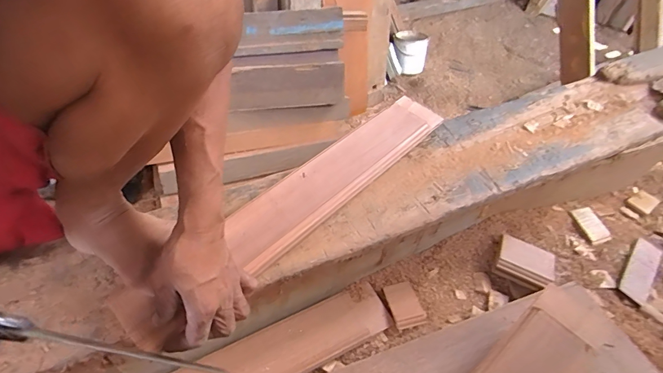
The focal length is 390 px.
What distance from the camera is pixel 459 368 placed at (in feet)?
1.890

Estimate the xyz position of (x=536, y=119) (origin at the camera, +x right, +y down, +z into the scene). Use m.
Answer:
(0.392, -0.128, 0.764)

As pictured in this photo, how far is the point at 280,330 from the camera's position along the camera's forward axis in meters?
0.630

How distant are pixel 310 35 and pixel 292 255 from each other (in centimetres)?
88.8

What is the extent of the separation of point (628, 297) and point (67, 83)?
0.883 metres

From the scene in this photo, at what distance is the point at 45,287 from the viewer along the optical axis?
0.471 metres

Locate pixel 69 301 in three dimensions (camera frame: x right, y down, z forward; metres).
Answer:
(-0.323, 0.142, 0.463)

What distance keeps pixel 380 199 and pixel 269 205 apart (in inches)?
7.02

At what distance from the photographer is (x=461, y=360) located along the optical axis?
583mm

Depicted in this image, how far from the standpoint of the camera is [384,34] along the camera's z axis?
1.690 meters

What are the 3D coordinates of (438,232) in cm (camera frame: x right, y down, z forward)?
(20.1, 8.7, 74.8)

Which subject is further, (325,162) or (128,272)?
(325,162)

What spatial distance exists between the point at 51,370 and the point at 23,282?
0.391ft

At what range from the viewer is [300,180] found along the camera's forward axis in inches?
22.58

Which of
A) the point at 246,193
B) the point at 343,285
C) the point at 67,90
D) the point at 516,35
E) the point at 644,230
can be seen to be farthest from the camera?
the point at 516,35

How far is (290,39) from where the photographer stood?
1.212 metres

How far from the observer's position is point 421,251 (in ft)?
2.456

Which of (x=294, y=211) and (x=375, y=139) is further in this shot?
(x=375, y=139)

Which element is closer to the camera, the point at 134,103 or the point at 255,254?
the point at 134,103

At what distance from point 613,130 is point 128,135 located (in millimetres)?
838

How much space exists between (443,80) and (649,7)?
101.4cm

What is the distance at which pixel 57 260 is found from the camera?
498mm

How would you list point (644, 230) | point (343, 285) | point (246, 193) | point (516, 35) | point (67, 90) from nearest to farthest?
point (67, 90) → point (246, 193) → point (343, 285) → point (644, 230) → point (516, 35)
